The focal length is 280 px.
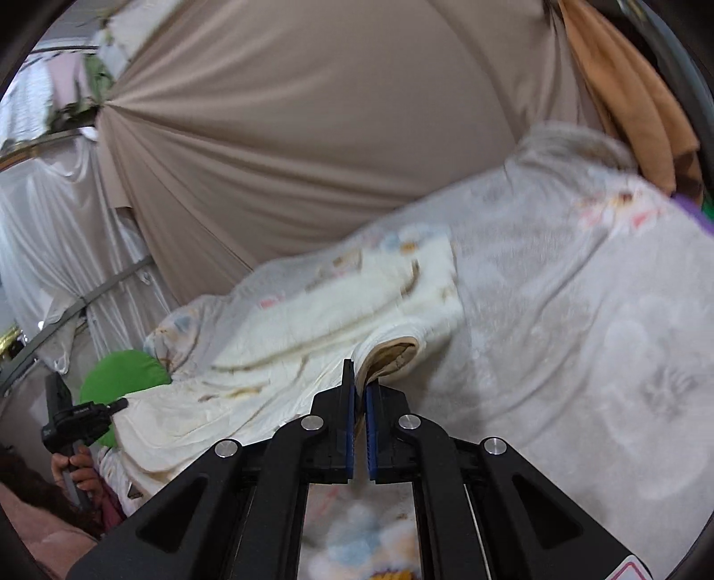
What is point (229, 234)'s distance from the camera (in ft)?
2.898

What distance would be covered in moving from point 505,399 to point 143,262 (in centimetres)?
122.6

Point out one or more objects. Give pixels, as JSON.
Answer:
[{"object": "orange cloth", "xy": [634, 89]}]

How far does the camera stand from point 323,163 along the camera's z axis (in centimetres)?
68.5

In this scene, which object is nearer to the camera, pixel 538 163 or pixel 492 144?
pixel 538 163

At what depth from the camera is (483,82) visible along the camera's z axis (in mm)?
489

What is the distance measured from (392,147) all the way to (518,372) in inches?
24.81

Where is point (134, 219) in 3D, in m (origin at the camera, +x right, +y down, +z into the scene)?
(-0.942, -0.344, 0.824)

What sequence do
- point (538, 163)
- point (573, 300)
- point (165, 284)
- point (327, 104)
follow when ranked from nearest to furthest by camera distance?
point (573, 300) → point (538, 163) → point (327, 104) → point (165, 284)

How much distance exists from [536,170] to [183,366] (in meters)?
1.181

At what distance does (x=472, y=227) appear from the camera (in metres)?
0.537

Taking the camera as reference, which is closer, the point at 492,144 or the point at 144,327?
the point at 492,144

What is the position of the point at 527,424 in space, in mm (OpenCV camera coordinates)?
(154, 112, 200)

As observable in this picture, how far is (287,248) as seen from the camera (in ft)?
2.949

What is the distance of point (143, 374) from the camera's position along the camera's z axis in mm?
620

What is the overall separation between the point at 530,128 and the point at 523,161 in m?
0.096

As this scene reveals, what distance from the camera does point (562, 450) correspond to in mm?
159

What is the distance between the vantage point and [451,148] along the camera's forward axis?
0.631m
